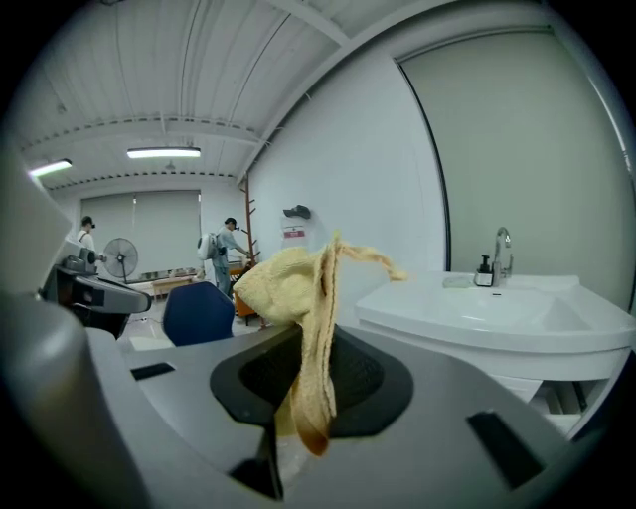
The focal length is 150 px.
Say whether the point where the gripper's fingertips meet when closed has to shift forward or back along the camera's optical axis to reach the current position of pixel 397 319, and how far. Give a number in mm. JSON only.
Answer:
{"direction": "forward", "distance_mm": 279}

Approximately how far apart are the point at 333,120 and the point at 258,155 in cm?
210.9

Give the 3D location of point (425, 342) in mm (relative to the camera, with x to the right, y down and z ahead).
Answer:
(323, 268, 347)

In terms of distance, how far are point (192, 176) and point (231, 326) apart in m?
4.029

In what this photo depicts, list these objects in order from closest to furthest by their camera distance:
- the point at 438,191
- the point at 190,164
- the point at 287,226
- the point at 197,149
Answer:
1. the point at 438,191
2. the point at 287,226
3. the point at 197,149
4. the point at 190,164

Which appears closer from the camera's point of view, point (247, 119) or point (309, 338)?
point (309, 338)

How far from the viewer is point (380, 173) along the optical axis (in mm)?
884

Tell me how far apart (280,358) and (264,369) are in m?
0.014

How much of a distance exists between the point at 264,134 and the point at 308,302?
2757mm

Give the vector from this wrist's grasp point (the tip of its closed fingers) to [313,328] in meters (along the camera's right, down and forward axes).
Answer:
(0.005, -0.005, -0.019)

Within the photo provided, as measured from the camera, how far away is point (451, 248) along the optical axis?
714mm

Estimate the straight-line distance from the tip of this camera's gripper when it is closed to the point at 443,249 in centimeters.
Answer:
87.5

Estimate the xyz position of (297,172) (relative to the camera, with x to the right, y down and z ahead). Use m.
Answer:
(-0.221, -0.918, 1.609)

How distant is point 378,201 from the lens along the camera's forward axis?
3.037 feet

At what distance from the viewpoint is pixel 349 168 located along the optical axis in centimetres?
106.8

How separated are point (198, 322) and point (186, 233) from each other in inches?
136.97

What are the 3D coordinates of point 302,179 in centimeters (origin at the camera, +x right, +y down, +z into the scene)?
(-15.5, -79.2, 154.2)

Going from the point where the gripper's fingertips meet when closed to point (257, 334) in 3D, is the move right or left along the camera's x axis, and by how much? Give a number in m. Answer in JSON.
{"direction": "left", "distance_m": 0.029}

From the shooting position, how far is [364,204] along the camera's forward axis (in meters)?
1.010

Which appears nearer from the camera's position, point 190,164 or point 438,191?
point 438,191

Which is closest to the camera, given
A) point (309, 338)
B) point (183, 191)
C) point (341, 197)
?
point (309, 338)

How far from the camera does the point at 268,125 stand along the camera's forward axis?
5.914ft

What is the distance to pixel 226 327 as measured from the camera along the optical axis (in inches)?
32.98

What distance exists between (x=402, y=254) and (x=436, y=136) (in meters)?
0.817

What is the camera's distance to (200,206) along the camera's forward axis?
10.399ft

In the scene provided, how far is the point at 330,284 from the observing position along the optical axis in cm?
9.4

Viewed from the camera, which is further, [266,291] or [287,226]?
[287,226]
